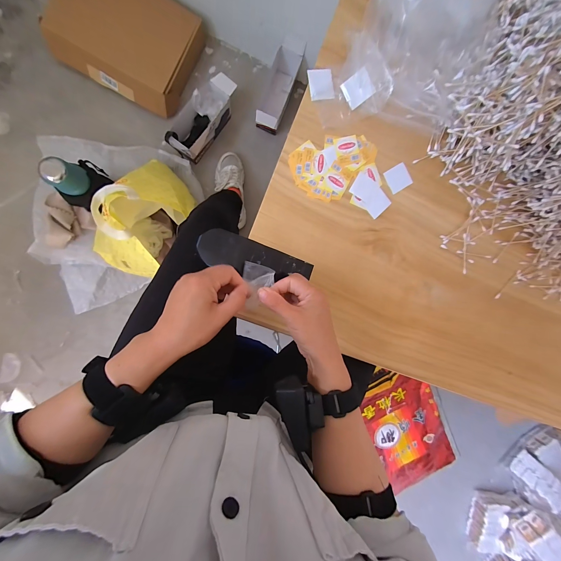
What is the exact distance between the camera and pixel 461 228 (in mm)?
437

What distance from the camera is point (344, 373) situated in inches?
11.12

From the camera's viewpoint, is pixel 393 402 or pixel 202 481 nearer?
pixel 202 481

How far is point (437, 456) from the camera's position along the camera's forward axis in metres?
1.05

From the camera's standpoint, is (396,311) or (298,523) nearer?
(298,523)

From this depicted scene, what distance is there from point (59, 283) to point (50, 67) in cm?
68.4

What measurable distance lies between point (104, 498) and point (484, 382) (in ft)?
1.92

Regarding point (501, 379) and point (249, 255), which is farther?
point (501, 379)

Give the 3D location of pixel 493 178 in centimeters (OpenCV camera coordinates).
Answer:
(37.9, -18.1, 43.8)

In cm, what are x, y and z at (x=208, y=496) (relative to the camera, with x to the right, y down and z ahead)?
(-5.1, 15.5, 17.6)

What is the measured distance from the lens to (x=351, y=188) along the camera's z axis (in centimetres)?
40.0

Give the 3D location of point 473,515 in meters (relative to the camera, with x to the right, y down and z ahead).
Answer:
(0.852, 1.037, 1.084)

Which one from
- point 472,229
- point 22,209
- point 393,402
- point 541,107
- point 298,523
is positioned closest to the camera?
point 298,523

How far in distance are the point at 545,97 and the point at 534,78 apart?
0.03 meters

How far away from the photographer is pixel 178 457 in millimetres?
178

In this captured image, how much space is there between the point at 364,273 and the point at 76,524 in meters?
0.40

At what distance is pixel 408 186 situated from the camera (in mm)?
419

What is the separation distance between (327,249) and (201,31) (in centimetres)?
91.1

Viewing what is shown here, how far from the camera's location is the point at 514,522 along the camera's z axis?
1015 millimetres

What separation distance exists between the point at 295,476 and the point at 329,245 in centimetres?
29.5

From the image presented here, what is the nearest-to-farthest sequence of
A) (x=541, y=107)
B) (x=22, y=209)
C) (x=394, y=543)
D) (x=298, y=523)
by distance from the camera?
(x=298, y=523) < (x=394, y=543) < (x=541, y=107) < (x=22, y=209)

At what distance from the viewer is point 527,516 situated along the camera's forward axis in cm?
101.1

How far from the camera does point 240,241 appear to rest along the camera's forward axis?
0.37 meters
